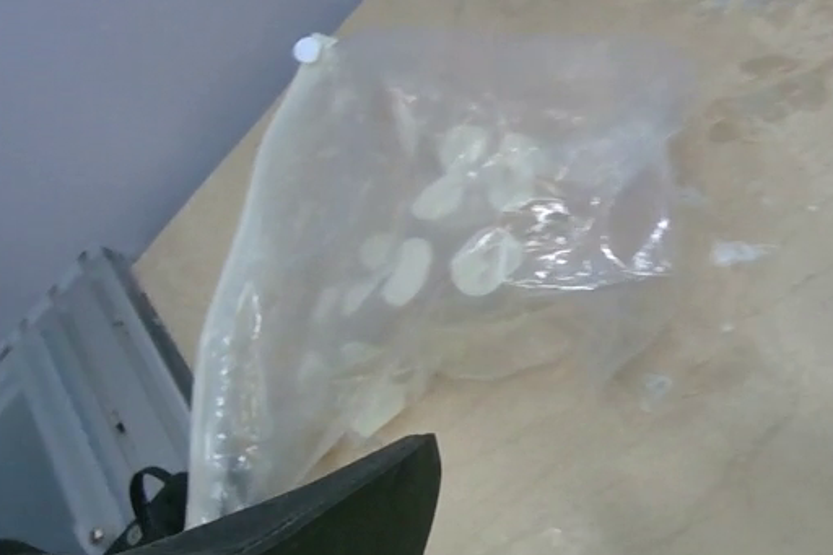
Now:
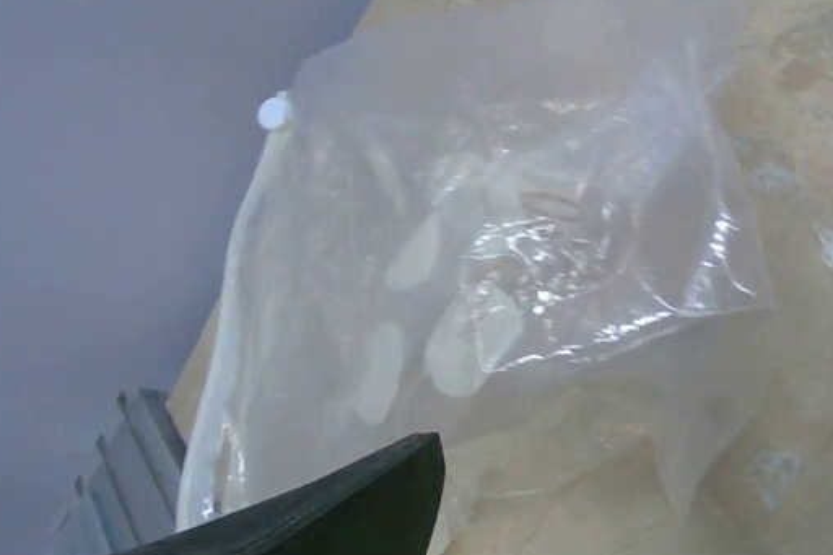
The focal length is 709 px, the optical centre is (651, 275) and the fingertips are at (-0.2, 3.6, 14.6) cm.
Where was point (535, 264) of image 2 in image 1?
[540, 223]
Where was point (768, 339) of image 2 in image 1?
[668, 302]
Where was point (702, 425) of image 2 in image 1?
[617, 350]
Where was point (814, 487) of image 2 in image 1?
[677, 401]
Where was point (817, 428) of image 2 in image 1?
[686, 365]
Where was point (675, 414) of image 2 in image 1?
[603, 338]
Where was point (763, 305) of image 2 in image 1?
[675, 279]
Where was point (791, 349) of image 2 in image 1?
[679, 312]
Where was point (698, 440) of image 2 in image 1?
[611, 359]
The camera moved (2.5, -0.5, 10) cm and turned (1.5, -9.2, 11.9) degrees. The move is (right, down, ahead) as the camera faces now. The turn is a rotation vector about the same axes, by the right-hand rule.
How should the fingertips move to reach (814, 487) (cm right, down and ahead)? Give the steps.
Match in image 1: (677, 401)
Lens distortion: small
Without the rotation = (677, 401) rotated by (-1.5, 9.2, -11.9) degrees = (821, 403)
Shift in y = 403 − 487 = -84 px
Pixels from centre = 403 − 275 = 128 px
Depth = (focal length × move down − pixels from centre × move ahead) / shift = (709 × (-0.5) − 128 × 10) / (-84) = (-354.5 − 1280) / (-84) = -1634.5 / (-84) = 19.5 cm
Right of the camera = (x − centre x) × depth / focal length = (814 − 651) × 19.5 / 709 = 4.5 cm
Down from the camera = (y − centre y) × depth / focal length = (487 − 275) × 19.5 / 709 = 5.8 cm
Offset = (right, down, depth) − fingertips = (4.5, 5.8, 19.5) − (-0.2, 3.6, 14.6) = (4.7, 2.2, 4.9) cm
Would closing now pinch that exact spot? no
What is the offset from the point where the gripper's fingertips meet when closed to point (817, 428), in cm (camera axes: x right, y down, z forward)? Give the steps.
Match in image 1: (686, 365)
Lens distortion: small
Without the rotation = (686, 365) rotated by (-1.5, 9.2, -11.9) degrees = (822, 365)
Shift in y = 365 − 428 = -63 px
Pixels from centre = 365 − 275 = 90 px
Depth = (focal length × move down − pixels from centre × move ahead) / shift = (709 × (-0.5) − 90 × 10) / (-63) = (-354.5 − 900) / (-63) = -1254.5 / (-63) = 19.9 cm
Right of the camera = (x − centre x) × depth / focal length = (817 − 651) × 19.9 / 709 = 4.7 cm
Down from the camera = (y − centre y) × depth / focal length = (428 − 275) × 19.9 / 709 = 4.3 cm
Offset = (right, down, depth) − fingertips = (4.7, 4.3, 19.9) − (-0.2, 3.6, 14.6) = (4.9, 0.7, 5.3) cm
Would closing now pinch that exact spot? no
